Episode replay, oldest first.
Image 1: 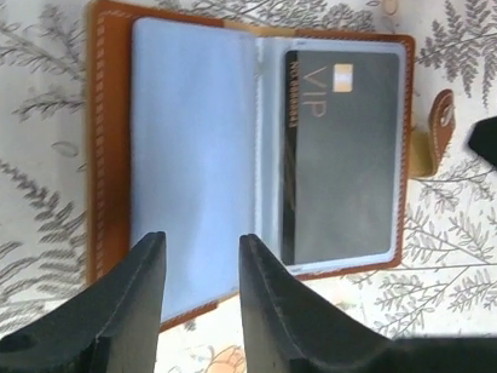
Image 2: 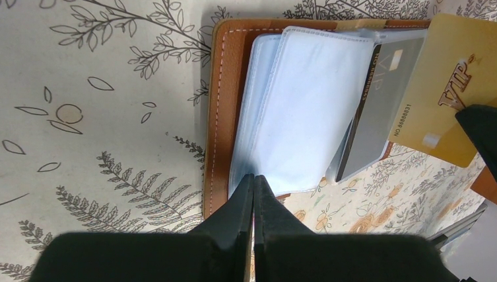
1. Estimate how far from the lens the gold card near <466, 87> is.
162 mm
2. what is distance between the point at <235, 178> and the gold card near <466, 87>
147 mm
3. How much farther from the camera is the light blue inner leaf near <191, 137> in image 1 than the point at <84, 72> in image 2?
71 mm
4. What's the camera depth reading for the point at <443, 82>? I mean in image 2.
168 mm
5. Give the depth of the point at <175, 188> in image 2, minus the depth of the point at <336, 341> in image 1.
58 mm
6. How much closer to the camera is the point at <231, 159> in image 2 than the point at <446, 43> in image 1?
113 mm
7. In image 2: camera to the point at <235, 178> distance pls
142 mm
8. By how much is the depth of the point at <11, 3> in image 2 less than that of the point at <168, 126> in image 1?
79 mm
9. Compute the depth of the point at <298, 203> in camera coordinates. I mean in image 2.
199 mm
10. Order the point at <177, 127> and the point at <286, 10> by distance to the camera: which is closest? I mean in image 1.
The point at <177, 127>
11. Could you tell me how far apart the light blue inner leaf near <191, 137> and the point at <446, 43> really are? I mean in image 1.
150 mm
